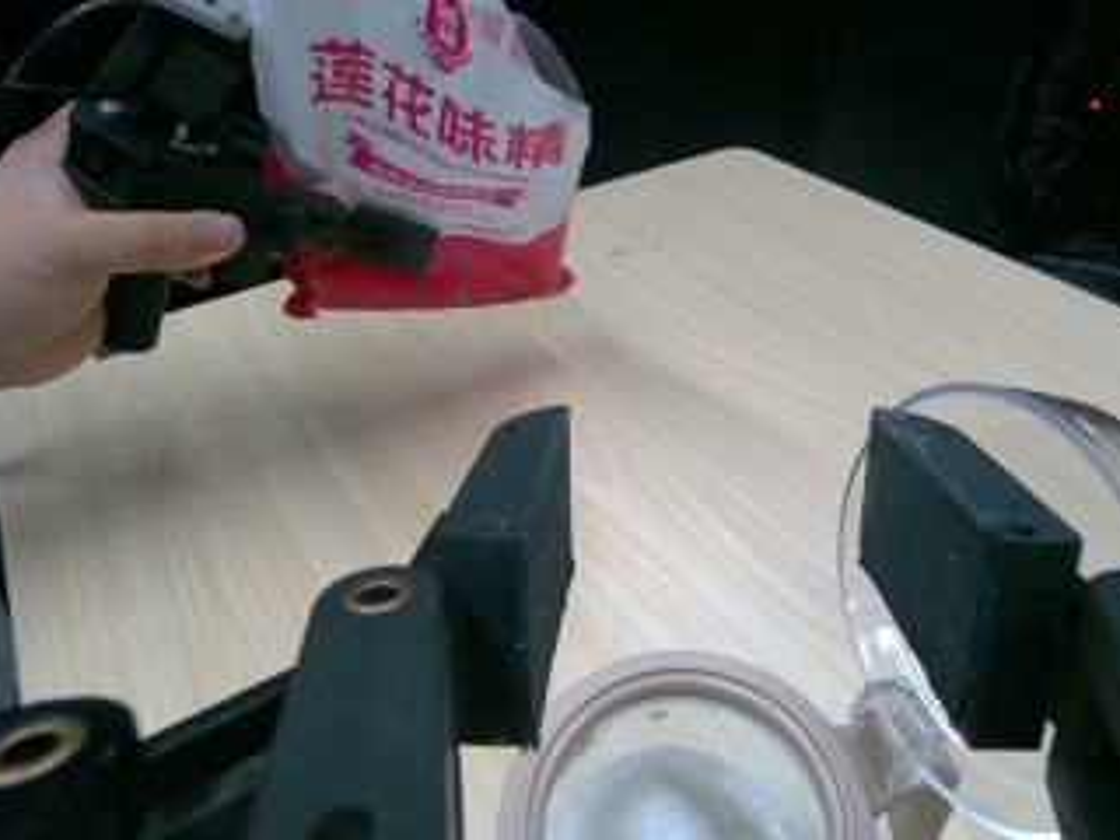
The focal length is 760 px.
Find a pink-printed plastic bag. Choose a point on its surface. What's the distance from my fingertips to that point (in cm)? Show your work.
Where the fingertips would meet: at (713, 463), depth ≈ 11.2 cm
Pink-printed plastic bag: at (421, 99), depth ≈ 30.3 cm
Forward = object depth - fingertip depth = 30.3 - 11.2 = 19.1 cm
Right of the fingertips ≈ -10.1 cm
Down from the fingertips ≈ -13.4 cm
Total distance = √(forward² + right² + down²) = √(19.1² + (-10.1)² + (-13.4)²) = 25.4 cm
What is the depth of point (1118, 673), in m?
0.060
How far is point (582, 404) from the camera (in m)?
0.415
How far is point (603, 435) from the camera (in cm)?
39.5
